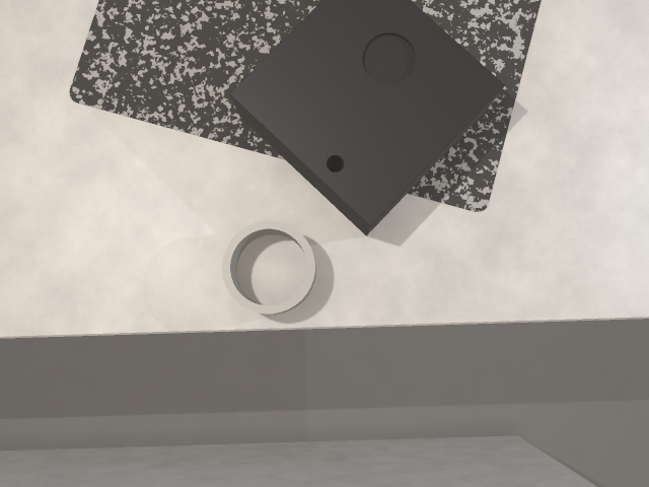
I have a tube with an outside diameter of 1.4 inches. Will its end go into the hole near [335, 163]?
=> no
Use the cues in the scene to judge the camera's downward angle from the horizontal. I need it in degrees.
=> 84°
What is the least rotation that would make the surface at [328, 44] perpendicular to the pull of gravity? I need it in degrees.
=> 0°
